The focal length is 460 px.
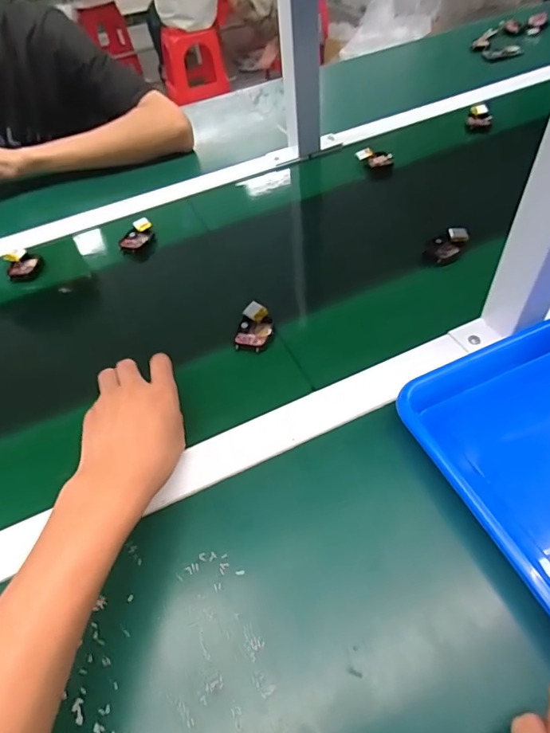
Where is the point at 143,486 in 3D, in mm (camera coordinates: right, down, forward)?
(-90, 82, 311)

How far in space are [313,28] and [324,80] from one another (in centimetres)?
60.3

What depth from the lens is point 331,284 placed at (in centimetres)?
79.8

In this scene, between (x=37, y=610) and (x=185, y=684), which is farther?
(x=185, y=684)

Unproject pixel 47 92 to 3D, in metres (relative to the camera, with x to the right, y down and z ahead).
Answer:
(-0.396, -0.477, 0.796)

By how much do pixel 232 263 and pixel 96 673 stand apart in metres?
0.637

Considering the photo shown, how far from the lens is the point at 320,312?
56.5cm

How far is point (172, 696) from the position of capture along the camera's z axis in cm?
28.5

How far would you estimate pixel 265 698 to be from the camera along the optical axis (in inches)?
11.05

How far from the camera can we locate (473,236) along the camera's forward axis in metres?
0.541

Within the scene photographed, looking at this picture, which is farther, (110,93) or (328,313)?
(110,93)

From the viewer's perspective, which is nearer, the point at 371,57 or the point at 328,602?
the point at 328,602

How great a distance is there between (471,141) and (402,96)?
16.41 inches

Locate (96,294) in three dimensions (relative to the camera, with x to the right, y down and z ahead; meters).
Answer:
(-0.408, -0.164, 1.042)

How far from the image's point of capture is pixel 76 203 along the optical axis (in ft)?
2.579

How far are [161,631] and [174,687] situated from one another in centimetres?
3.4

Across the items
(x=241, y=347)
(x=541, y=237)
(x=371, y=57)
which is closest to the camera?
(x=541, y=237)

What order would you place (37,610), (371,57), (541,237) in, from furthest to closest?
(371,57)
(541,237)
(37,610)

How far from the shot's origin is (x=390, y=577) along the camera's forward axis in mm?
319

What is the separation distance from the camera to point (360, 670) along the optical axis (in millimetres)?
286

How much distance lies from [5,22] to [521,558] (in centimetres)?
100.6

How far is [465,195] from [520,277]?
280 mm

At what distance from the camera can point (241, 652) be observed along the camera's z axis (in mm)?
296
